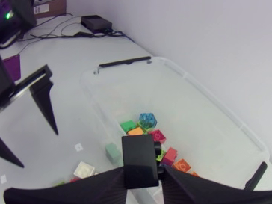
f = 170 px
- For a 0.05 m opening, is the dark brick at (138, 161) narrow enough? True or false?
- True
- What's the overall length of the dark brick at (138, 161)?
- 1.3 in
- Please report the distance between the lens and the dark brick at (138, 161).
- 4.2 in
